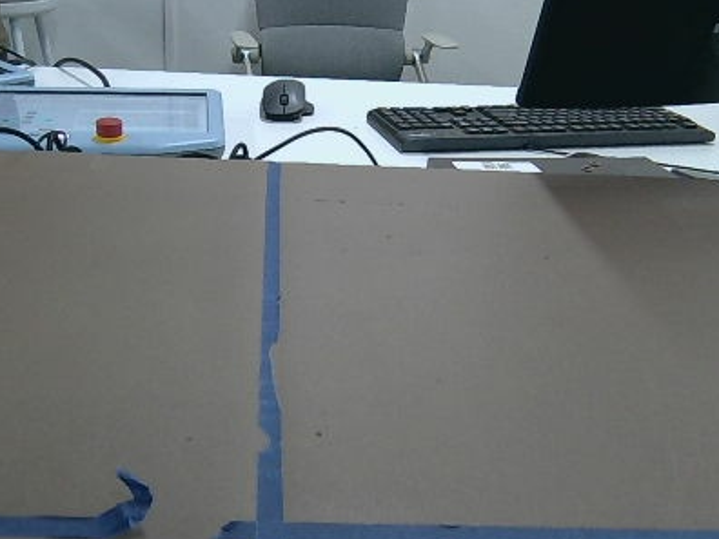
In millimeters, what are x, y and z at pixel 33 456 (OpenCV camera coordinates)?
(-131, 75, 327)

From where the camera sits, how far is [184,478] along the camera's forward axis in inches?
12.81

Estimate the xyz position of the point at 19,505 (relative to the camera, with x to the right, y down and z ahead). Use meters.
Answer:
(-0.126, 0.088, 0.302)

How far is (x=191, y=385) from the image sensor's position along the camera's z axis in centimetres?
38.2

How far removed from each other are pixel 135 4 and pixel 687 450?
91.80 inches

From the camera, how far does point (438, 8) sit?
8.282ft

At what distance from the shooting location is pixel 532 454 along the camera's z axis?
362mm

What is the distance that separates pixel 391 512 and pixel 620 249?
309mm

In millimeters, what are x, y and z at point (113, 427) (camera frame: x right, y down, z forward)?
(-104, 67, 349)

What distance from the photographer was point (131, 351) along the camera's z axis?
402 mm

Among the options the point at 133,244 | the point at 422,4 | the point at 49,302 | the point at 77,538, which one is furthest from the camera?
the point at 422,4

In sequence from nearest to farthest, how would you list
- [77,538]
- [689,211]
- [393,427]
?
[77,538] < [393,427] < [689,211]

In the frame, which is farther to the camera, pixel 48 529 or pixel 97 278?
pixel 97 278

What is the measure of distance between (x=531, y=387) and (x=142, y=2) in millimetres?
2270

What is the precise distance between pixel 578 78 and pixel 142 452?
53.3 centimetres

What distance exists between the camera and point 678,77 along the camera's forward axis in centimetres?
77.2

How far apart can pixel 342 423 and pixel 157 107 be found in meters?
0.74

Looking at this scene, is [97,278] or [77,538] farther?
[97,278]

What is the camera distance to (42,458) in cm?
32.7

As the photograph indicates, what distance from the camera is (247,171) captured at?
63.4cm

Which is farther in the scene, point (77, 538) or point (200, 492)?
point (200, 492)

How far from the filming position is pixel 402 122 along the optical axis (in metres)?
1.08
